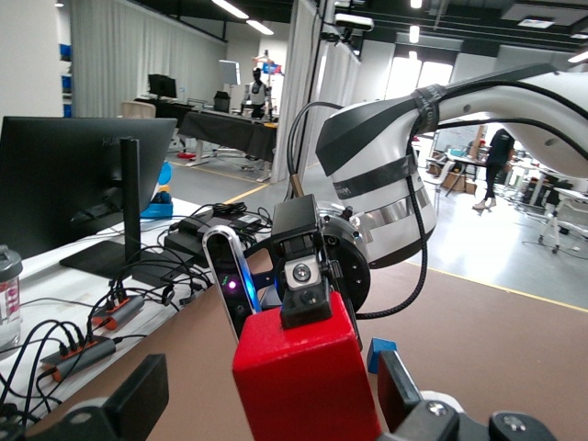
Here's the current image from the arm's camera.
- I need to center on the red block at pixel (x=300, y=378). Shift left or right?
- Right.
